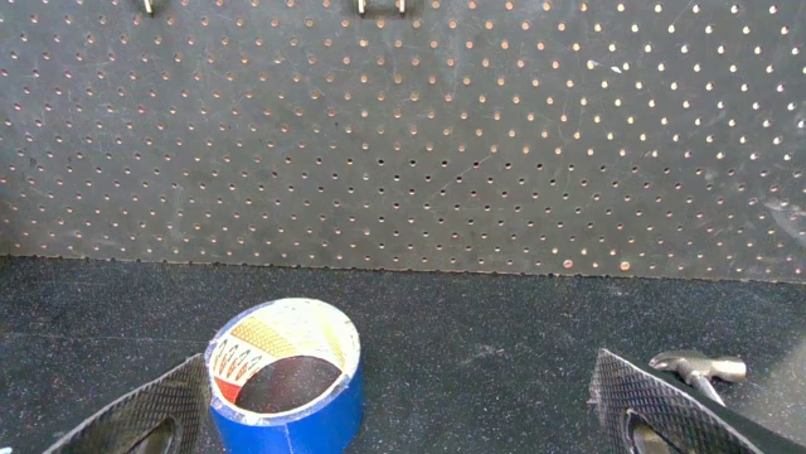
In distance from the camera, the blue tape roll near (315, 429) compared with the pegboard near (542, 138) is closer.
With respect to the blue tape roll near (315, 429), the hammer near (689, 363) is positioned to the right in the frame.
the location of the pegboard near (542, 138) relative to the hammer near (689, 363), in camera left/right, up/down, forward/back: 8 centimeters left, 16 centimeters up and 5 centimeters forward
